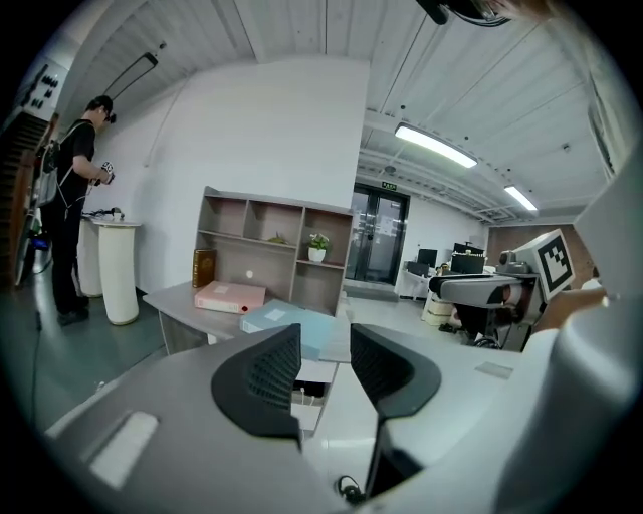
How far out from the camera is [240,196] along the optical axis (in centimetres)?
74.6

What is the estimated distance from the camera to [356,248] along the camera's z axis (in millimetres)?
3593

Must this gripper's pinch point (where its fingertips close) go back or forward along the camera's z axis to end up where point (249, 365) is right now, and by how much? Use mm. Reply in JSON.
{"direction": "back", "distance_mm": 61}

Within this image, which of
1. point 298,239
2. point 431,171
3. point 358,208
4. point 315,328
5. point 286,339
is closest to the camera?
point 286,339

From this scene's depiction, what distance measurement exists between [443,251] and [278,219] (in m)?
4.427

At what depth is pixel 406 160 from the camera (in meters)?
2.285

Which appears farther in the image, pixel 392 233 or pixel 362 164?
pixel 392 233

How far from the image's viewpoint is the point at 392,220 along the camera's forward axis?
11.649ft

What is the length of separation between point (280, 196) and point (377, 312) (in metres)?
2.596

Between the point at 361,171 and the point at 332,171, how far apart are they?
267.5 cm

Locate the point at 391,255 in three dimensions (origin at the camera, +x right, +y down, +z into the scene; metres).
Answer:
(1.711, 0.042, 3.619)

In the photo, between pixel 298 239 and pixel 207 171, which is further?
pixel 207 171

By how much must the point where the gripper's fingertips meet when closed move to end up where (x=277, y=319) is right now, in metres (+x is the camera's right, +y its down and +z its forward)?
(-0.187, 0.208, 0.449)

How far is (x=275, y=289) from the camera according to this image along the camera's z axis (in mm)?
902

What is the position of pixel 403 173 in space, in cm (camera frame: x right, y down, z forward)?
(176.2, -177.7, 288.0)

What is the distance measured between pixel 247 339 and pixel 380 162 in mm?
3129

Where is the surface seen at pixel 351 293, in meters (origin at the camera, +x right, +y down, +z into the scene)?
(0.635, 0.906, 3.347)

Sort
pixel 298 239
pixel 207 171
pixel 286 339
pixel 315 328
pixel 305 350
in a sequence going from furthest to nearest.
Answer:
pixel 207 171
pixel 298 239
pixel 315 328
pixel 305 350
pixel 286 339

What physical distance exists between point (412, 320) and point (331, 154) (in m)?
2.893

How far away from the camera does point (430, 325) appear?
7.367 feet

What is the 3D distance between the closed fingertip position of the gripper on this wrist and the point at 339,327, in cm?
63.8

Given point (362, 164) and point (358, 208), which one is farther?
point (358, 208)

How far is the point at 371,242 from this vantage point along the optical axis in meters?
3.587

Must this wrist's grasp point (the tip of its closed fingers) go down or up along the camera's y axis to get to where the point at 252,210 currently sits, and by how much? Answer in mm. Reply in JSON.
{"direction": "up", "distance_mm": 300}

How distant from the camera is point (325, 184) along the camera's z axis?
864 mm

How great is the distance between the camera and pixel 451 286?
0.142m

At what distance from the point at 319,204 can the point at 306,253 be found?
0.957 feet
